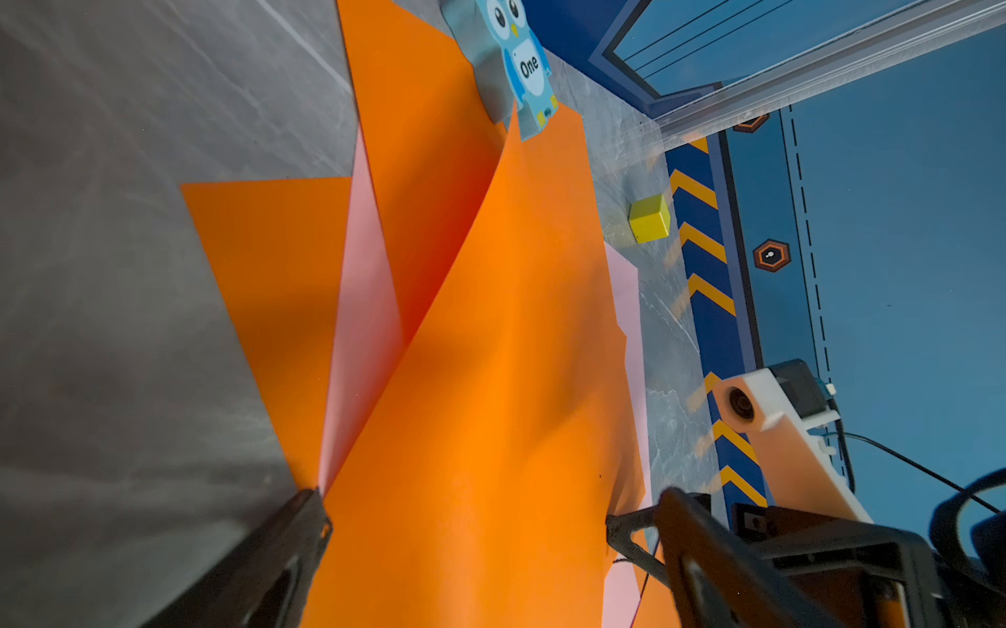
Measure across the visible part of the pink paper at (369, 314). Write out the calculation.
Real size ≈ 2.1 cm
Endpoints: (338, 311), (399, 318)
Size in pixels = √((399 - 338)² + (318 - 311)²) = 61 px
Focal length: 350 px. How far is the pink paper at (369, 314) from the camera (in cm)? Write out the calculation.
Distance = focal length · real size / size in pixels = 350 · 2.1 / 61 = 12.0 cm
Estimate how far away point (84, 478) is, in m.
0.067
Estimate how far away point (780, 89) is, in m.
0.476
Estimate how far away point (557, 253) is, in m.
0.221
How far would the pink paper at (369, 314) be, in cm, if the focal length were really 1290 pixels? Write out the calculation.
Distance = focal length · real size / size in pixels = 1290 · 2.1 / 61 = 44.4 cm
